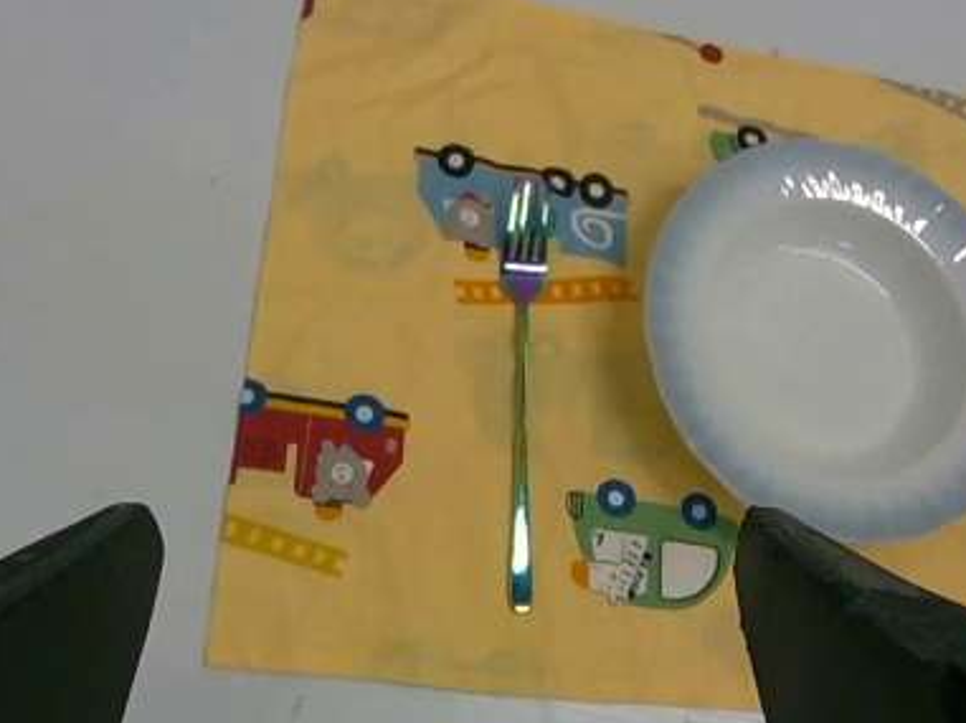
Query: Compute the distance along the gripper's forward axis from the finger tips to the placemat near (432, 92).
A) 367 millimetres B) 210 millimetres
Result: A
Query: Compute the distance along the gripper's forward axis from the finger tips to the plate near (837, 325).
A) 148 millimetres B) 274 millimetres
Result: B
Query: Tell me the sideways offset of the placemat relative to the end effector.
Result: Left: 19 millimetres
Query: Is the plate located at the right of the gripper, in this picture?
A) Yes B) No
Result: A
